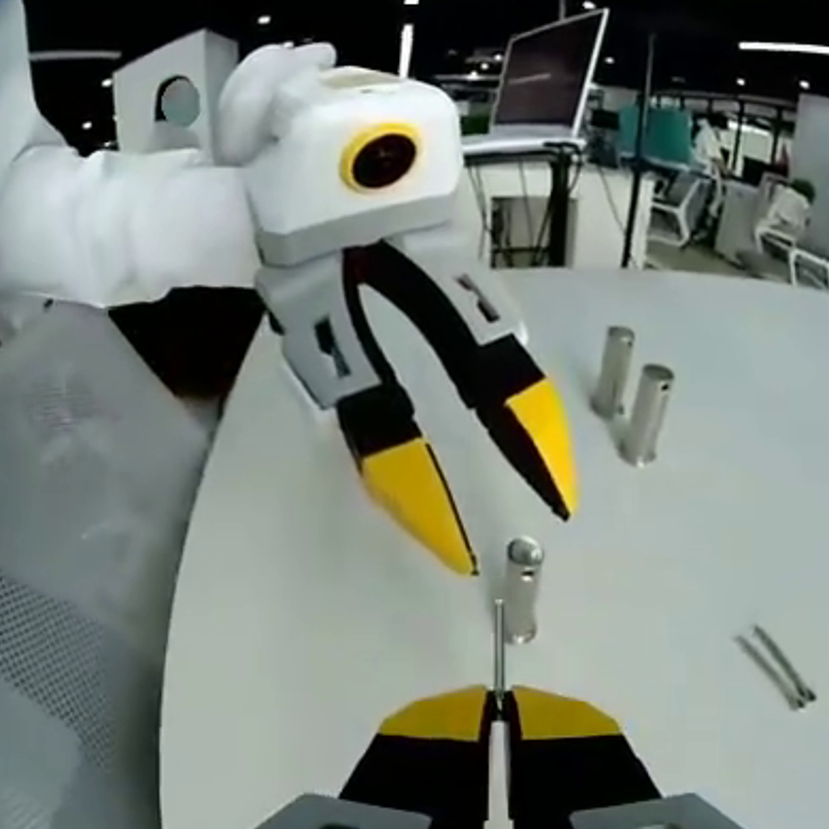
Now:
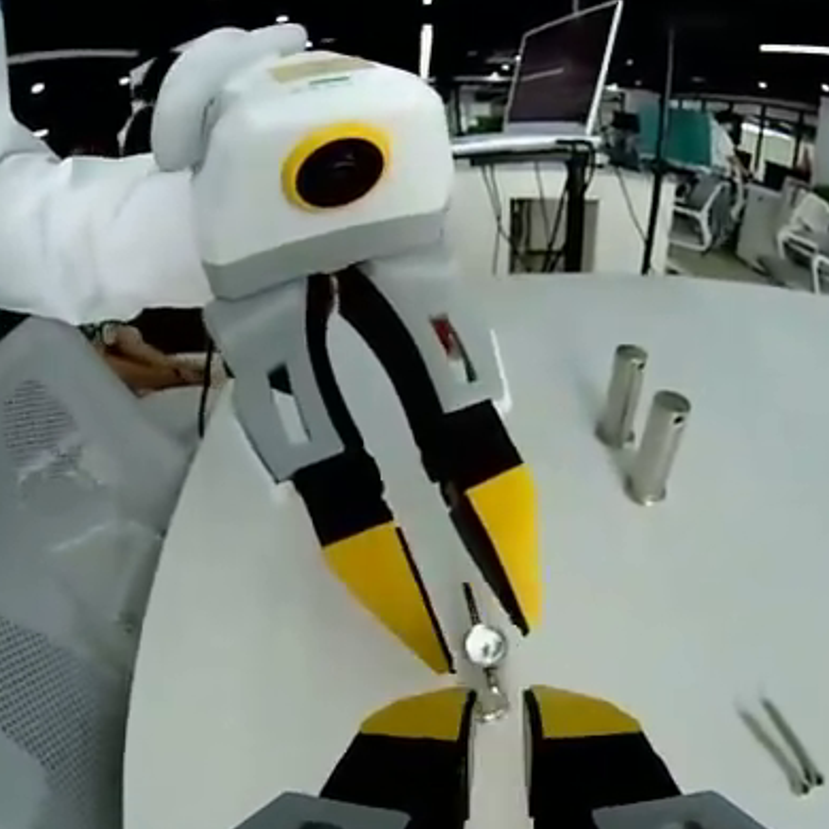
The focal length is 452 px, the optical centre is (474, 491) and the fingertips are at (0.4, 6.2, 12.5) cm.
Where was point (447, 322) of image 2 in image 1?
[469, 280]
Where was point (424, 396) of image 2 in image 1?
[456, 335]
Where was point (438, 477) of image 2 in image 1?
[472, 401]
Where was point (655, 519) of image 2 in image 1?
[647, 478]
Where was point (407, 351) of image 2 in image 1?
[438, 302]
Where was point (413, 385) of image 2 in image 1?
[443, 329]
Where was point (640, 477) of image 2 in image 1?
[632, 441]
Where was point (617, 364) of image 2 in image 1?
[608, 343]
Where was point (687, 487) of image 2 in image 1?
[676, 452]
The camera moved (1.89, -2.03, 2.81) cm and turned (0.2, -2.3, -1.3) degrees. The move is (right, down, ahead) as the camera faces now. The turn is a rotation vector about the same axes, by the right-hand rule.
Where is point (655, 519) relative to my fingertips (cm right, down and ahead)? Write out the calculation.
In image 1: (647, 478)
Lens distortion: too large to triangulate
Depth by eye ≈ 23.5 cm
Right of the camera ≈ 10.0 cm
Down from the camera ≈ 1.5 cm
From the fingertips = (right, down, depth) - fingertips = (10.0, 1.5, 23.5) - (0.4, 6.2, 12.5) = (9.6, -4.7, 11.0) cm
Between the fingers? no
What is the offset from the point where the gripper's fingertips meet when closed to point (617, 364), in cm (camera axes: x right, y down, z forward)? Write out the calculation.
In image 1: (608, 343)
Lens distortion: too large to triangulate
Depth by eye ≈ 24.4 cm
Right of the camera ≈ 8.2 cm
Down from the camera ≈ -7.3 cm
From the fingertips = (right, down, depth) - fingertips = (8.2, -7.3, 24.4) - (0.4, 6.2, 12.5) = (7.8, -13.5, 11.9) cm
Between the fingers? no
